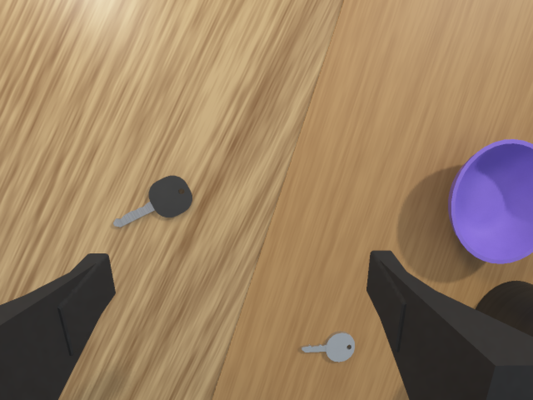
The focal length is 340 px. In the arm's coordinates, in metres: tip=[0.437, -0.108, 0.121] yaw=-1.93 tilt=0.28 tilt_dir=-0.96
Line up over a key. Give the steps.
Key: at (162, 200)
Spot straight below the gripper: (226, 222)
Gap right in the picture ≈ -0.044 m
Gap up in the picture ≈ 0.018 m
Picture right, in the arm's axes = (cos(yaw), sin(yaw)) = (cos(-1.93), sin(-1.93)) = (-0.352, -0.936)
Picture up, in the arm's axes = (-sin(yaw), cos(yaw)) = (0.936, -0.352)
Move = gap right × picture right + gap up × picture up = -0.044 × (-0.352, -0.936) + 0.018 × (0.936, -0.352) = (0.032, 0.035) m
Goal = tip + move = (0.437, -0.108) + (0.032, 0.035) = (0.469, -0.073) m
Distance to move = √(0.032² + 0.035²) = 0.047 m
Lined up already (within 0.02 m)? 0.047 ≥ 0.02, so no
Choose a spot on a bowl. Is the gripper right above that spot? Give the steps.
Bowl: at (495, 202)
Spot straight below the gripper: (226, 222)
Gap right in the picture ≈ 0.213 m
Gap up in the picture ≈ 0.011 m
Picture right, in the arm's axes = (cos(yaw), sin(yaw)) = (cos(-1.93), sin(-1.93)) = (-0.352, -0.936)
Picture up, in the arm's axes = (-sin(yaw), cos(yaw)) = (0.936, -0.352)
Move = gap right × picture right + gap up × picture up = 0.213 × (-0.352, -0.936) + 0.011 × (0.936, -0.352) = (-0.065, -0.203) m
Goal = tip + move = (0.437, -0.108) + (-0.065, -0.203) = (0.372, -0.311) m
Distance to move = √((-0.065)² + (-0.203)²) = 0.213 m
Lined up (within 0.02 m)? 0.213 ≥ 0.02, so no
